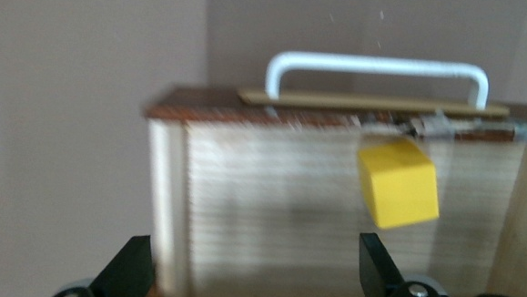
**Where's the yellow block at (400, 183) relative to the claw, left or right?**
right

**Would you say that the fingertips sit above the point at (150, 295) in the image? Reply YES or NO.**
YES

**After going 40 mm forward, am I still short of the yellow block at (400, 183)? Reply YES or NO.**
YES

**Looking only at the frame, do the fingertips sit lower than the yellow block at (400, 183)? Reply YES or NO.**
YES

